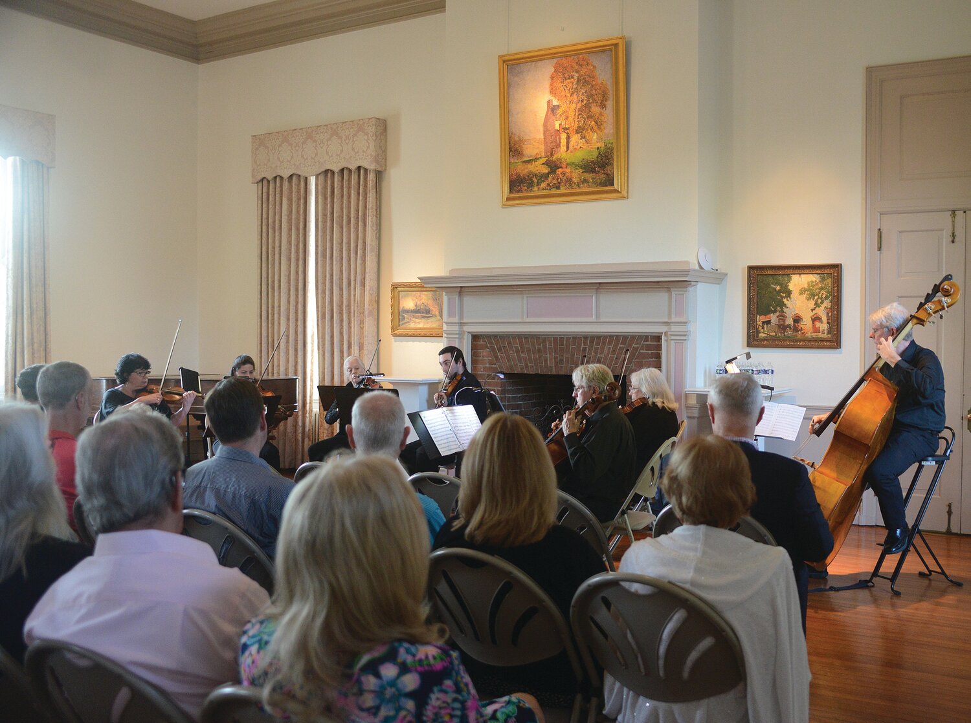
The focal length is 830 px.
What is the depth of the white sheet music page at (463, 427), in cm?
479.3
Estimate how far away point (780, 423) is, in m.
4.578
